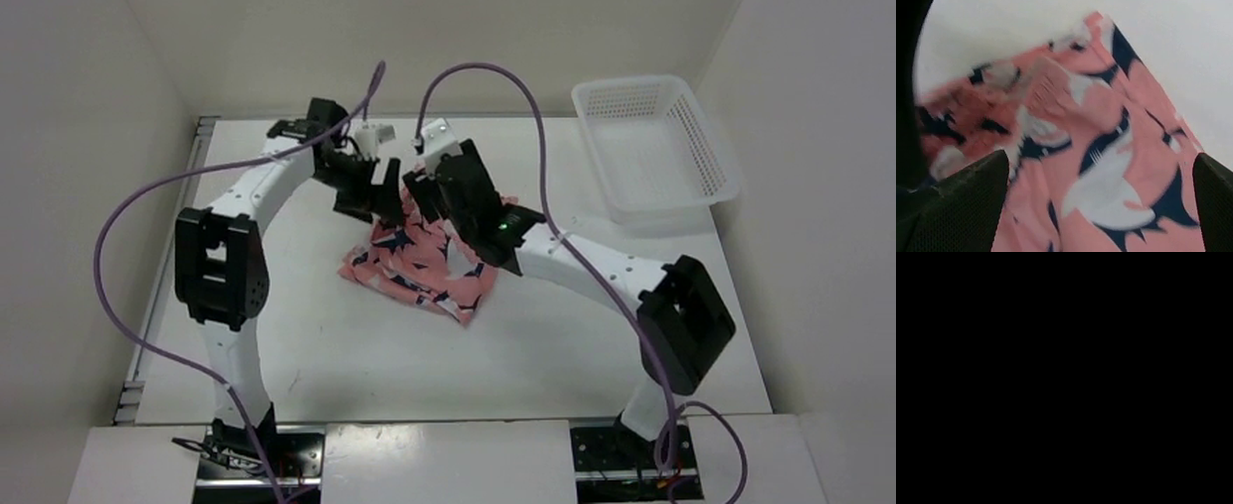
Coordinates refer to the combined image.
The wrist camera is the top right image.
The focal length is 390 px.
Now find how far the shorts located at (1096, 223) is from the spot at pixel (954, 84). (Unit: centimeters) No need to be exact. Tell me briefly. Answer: Roughly 17cm in a straight line.
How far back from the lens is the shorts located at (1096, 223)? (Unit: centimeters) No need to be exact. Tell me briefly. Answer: The shorts located at (1096, 223) sits about 34cm away.
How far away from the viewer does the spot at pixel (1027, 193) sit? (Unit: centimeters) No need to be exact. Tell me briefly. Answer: About 33cm from the camera.
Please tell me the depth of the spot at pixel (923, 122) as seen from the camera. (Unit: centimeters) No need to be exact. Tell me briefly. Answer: It's about 34cm away.
